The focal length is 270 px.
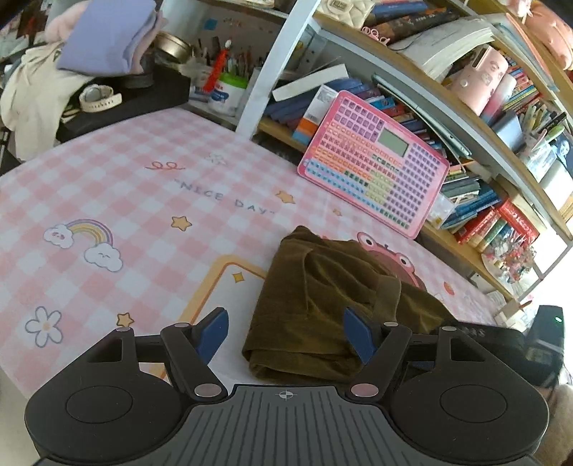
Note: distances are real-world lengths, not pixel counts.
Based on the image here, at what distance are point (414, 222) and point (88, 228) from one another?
59.2 cm

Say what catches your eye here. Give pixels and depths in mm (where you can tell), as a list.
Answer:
- pen pot (230,90): 551 mm
- pink worktop (106,187): 273 mm
- folded purple cloth (106,36)

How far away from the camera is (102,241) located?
0.224m

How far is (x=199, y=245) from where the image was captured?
28.2cm

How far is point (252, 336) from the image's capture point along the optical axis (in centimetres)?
20.3

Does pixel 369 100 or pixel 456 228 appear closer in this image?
pixel 369 100

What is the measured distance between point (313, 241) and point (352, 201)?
0.820 feet

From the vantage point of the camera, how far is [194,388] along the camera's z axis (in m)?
0.059

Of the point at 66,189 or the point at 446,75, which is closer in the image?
the point at 66,189

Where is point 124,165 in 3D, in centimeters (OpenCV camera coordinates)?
(-23.1, -11.4, 31.6)

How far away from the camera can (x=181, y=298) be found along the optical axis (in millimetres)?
226

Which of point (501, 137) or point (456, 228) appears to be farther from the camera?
point (456, 228)

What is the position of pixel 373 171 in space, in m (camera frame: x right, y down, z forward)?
(0.179, -0.157, 0.523)

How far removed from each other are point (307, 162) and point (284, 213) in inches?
6.56

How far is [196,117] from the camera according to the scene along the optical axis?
530mm

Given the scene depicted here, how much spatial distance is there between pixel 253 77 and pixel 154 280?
53.0 centimetres

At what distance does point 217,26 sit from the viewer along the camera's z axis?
638 mm

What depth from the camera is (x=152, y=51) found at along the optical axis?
1.250 feet
